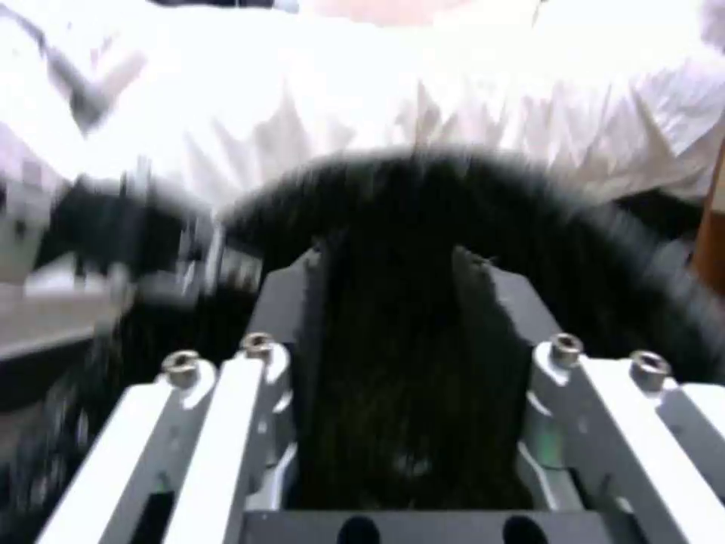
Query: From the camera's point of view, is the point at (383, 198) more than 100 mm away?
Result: Yep
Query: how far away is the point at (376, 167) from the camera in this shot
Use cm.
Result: 23.8
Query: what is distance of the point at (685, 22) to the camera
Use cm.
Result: 103.4
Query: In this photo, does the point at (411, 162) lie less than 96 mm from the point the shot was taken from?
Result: Nope
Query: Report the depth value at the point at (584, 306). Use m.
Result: 0.191
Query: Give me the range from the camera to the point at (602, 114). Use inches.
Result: 30.0
